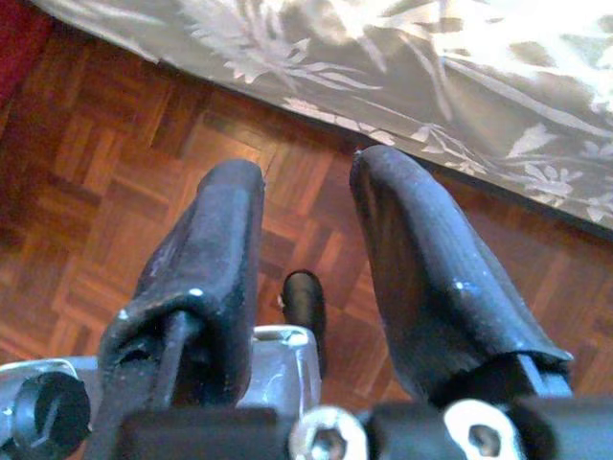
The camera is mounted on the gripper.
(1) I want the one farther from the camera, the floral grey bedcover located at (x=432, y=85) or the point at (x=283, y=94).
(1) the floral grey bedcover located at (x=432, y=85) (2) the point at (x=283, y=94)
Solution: 2
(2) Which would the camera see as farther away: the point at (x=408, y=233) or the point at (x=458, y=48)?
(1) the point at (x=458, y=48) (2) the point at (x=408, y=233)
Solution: 1
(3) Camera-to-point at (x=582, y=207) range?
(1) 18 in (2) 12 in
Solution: 1
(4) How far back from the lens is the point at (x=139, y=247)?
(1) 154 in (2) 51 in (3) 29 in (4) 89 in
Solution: 3
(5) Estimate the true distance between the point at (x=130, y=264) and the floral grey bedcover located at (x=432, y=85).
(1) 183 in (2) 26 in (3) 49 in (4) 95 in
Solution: 2
